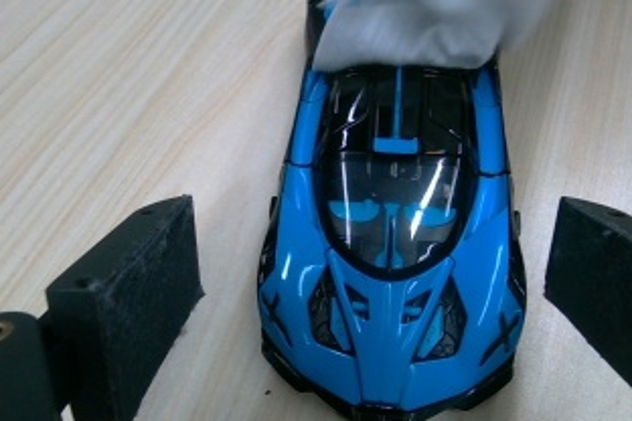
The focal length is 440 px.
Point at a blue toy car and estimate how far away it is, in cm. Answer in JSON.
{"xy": [391, 276], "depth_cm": 11.0}
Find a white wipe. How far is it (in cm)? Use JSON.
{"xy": [440, 3], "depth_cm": 11.9}
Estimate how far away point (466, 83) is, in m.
0.13
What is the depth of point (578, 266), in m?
0.09
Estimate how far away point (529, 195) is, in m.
0.14
